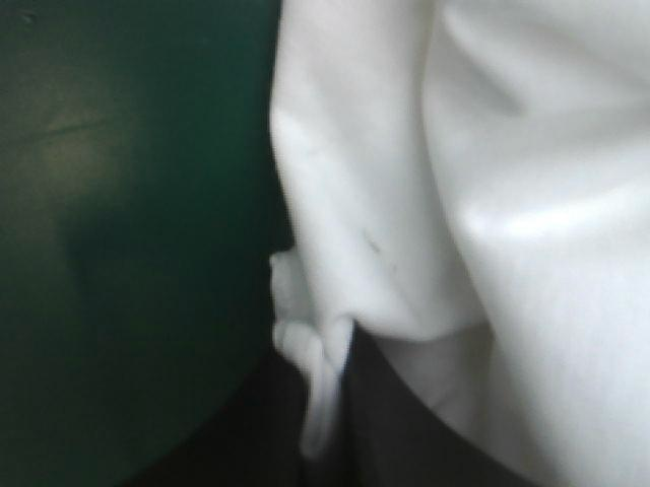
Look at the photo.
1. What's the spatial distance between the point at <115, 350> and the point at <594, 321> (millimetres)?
108 mm
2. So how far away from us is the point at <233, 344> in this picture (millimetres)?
119 mm
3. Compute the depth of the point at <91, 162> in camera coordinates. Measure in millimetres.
101 mm
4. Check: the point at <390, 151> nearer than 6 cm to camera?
no
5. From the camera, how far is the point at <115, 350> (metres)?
0.118 m
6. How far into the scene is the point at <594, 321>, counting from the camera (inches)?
4.4 in
